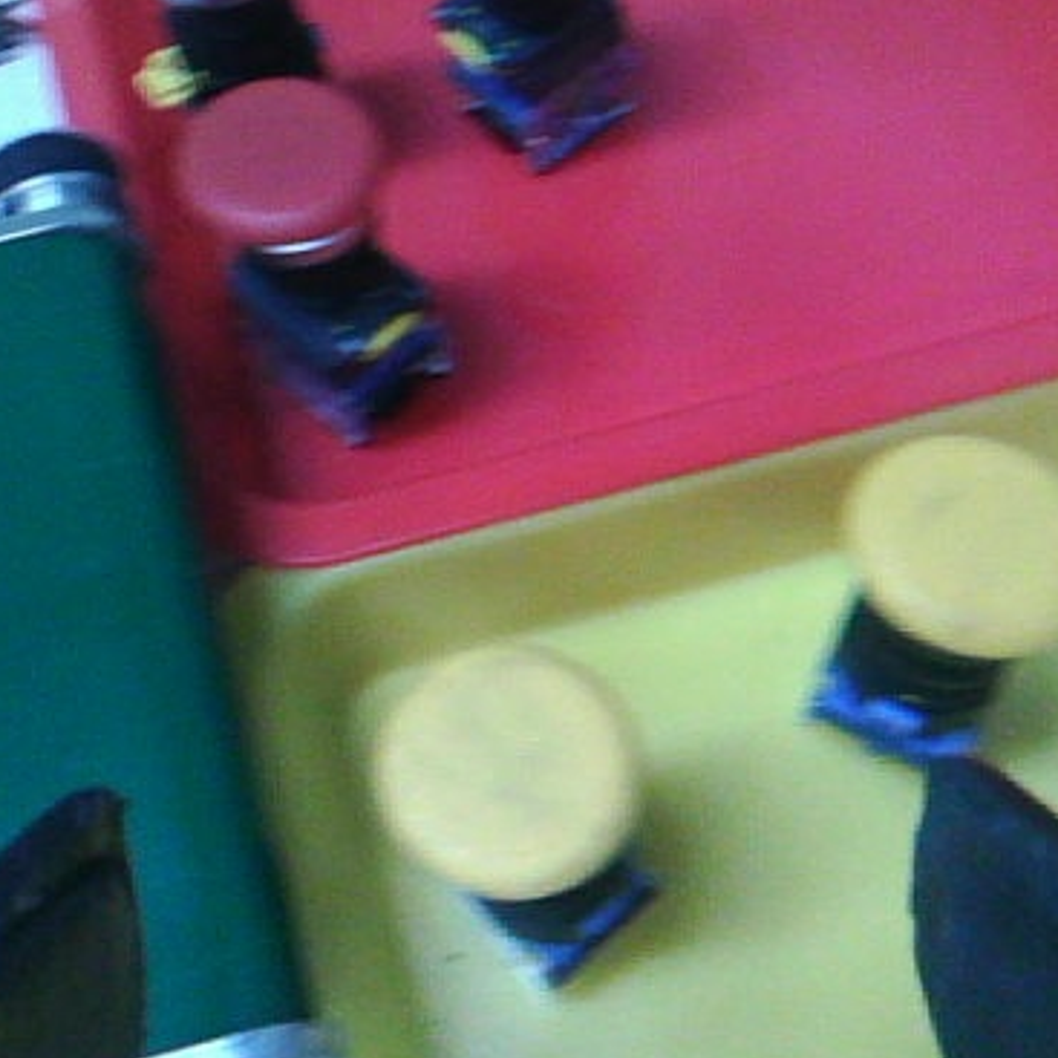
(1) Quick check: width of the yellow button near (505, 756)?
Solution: 3.8 centimeters wide.
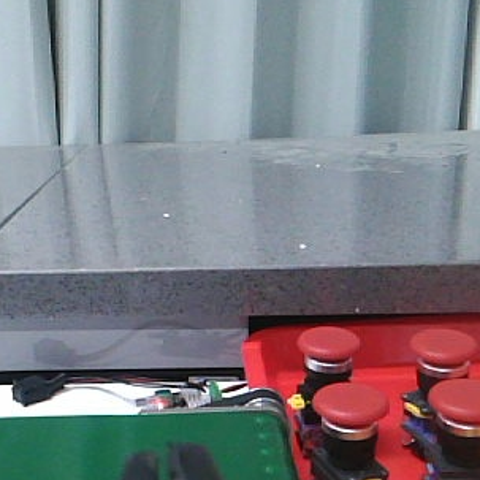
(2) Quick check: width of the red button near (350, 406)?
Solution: 3.7 centimeters wide.
